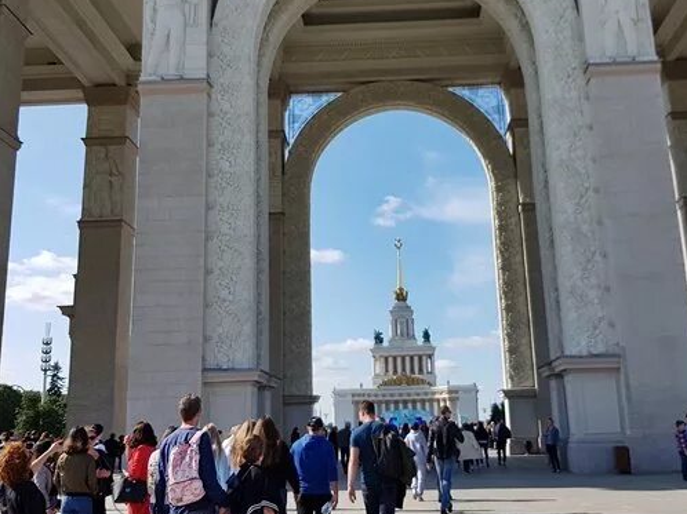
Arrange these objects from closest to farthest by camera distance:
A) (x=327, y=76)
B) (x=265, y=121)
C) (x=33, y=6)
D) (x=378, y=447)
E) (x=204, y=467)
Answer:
(x=204, y=467) → (x=378, y=447) → (x=265, y=121) → (x=33, y=6) → (x=327, y=76)

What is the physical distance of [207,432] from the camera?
234 inches

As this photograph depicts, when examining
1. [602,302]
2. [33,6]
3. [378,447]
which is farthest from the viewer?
[33,6]

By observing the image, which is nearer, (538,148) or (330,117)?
(538,148)

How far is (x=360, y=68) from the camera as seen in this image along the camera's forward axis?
29845 mm

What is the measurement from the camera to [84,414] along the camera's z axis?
2737 cm

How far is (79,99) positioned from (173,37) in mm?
14621

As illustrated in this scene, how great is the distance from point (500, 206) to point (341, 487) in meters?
14.3

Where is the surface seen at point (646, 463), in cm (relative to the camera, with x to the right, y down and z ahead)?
(603, 412, 1610)

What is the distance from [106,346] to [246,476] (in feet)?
76.8

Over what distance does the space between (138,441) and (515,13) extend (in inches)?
621

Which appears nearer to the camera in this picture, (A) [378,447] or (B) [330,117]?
(A) [378,447]

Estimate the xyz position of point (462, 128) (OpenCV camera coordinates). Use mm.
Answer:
(4472, -4808, 30122)

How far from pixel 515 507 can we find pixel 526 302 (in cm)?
1672

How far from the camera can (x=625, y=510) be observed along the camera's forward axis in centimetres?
1107

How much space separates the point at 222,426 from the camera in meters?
17.5

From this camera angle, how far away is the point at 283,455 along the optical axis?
653cm

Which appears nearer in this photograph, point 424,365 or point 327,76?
point 327,76

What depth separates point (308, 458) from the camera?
25.6ft

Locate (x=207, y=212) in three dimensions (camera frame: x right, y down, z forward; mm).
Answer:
(-2998, -1000, 18500)

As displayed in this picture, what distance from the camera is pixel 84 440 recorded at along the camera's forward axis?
27.5ft

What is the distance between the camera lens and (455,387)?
231 ft

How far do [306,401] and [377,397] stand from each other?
39536 millimetres
